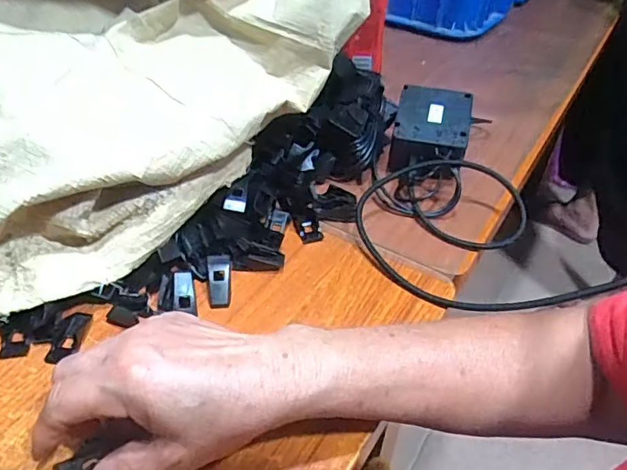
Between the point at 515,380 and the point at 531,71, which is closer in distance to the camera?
the point at 515,380

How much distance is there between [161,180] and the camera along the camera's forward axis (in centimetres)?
37.7

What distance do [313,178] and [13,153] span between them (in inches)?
10.33

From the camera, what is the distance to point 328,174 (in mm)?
518

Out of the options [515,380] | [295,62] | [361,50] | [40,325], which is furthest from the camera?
[361,50]

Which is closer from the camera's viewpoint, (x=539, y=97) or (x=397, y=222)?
(x=397, y=222)

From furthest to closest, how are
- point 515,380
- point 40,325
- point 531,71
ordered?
point 531,71
point 40,325
point 515,380

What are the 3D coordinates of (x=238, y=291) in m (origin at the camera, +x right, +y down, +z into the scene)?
(-0.058, 0.044, 0.405)

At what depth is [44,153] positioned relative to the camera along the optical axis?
347mm

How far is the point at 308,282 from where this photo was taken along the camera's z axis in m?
0.417

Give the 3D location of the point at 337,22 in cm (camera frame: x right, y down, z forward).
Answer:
(2.0, -17.8, 44.1)

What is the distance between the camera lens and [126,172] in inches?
14.04

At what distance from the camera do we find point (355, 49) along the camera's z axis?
670 mm

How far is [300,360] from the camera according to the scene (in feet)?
0.927

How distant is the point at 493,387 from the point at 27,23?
1.446 ft

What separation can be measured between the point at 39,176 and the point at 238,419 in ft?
0.687

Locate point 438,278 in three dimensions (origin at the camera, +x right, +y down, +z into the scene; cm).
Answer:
(10.0, 3.5, 42.4)

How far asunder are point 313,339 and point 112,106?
0.228 meters

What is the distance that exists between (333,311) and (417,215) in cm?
13.9

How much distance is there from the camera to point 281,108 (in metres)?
0.441

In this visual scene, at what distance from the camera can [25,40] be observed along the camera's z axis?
410 millimetres

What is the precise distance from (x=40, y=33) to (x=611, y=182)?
1.127 meters

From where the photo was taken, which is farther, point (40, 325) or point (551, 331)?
point (40, 325)
